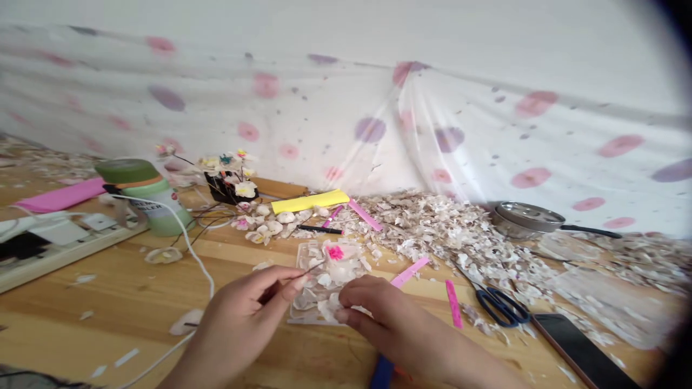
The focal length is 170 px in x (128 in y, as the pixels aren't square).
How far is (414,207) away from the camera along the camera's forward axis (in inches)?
20.80

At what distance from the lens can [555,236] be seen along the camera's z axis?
0.604m

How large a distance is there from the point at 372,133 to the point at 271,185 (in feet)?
1.484

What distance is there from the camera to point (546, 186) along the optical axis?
1.788 ft

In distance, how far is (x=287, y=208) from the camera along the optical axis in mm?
534

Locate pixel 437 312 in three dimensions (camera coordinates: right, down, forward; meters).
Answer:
(0.175, 0.301, 0.330)

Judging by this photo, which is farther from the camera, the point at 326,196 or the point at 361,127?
the point at 326,196

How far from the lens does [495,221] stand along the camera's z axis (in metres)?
0.568

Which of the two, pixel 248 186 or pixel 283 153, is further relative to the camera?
pixel 283 153

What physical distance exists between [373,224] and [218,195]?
0.511m

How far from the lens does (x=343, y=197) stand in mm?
621

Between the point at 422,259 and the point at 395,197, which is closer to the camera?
the point at 422,259

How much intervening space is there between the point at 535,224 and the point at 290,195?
0.792 meters

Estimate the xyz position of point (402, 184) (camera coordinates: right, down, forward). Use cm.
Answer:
(19.3, -5.3, 60.4)

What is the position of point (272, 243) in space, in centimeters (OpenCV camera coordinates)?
(-19.4, 16.2, 43.3)

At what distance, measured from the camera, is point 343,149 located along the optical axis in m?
0.549

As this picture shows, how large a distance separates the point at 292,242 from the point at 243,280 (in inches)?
11.75

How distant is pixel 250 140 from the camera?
57.9 centimetres

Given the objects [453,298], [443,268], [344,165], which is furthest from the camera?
[344,165]

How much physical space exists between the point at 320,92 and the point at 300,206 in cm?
43.0

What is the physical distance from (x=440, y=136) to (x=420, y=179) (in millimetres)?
182

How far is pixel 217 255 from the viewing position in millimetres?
386

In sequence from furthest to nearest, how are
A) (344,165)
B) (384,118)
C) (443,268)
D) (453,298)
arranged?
(344,165) → (384,118) → (443,268) → (453,298)
